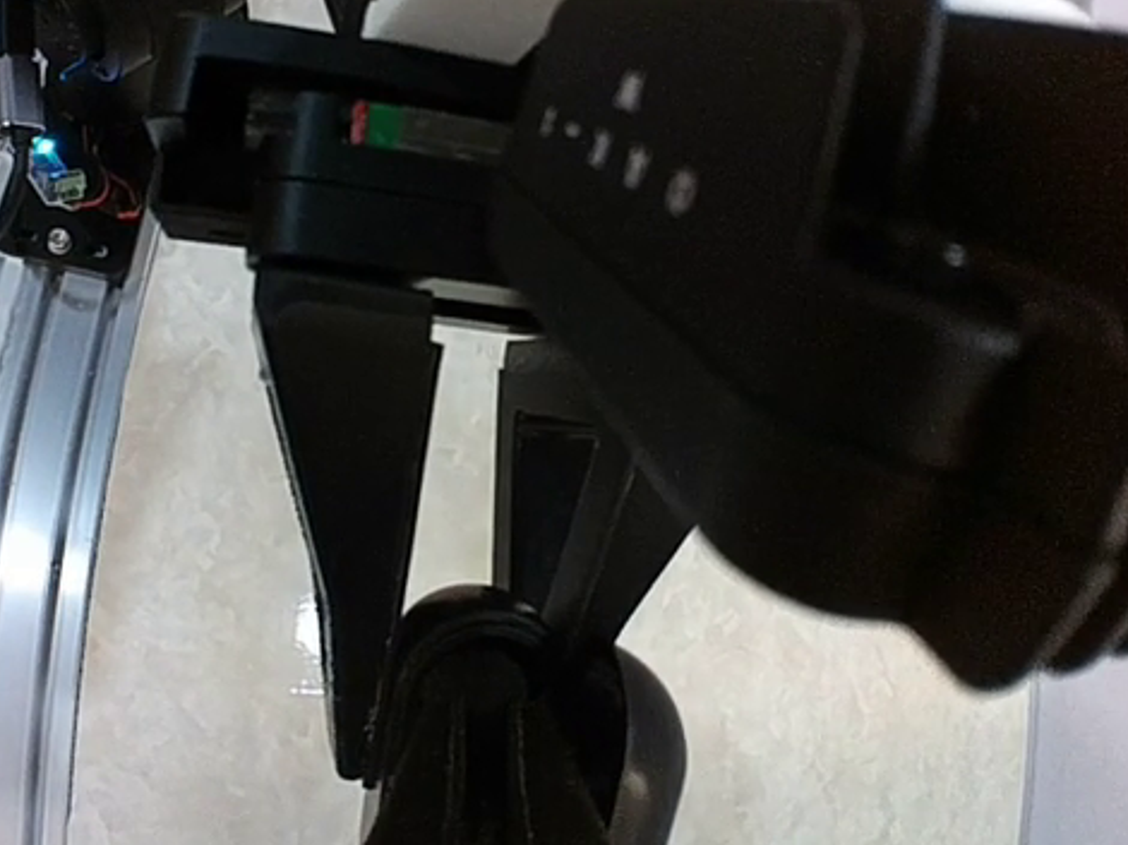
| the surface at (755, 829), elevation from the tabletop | 0.0 cm |
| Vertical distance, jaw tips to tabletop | 27.7 cm |
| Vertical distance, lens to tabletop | 37.4 cm |
